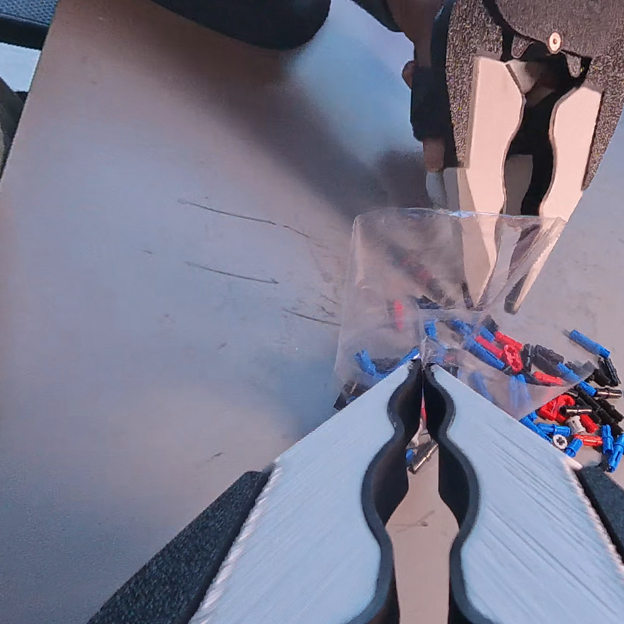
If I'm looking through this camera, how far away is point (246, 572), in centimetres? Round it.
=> About 7 centimetres.
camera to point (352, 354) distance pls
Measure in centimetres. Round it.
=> About 18 centimetres.
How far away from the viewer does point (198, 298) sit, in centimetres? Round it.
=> About 24 centimetres.
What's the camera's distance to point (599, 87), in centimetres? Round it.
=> About 24 centimetres.
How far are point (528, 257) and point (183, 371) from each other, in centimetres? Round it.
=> About 14 centimetres.
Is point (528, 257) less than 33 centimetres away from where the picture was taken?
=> Yes.
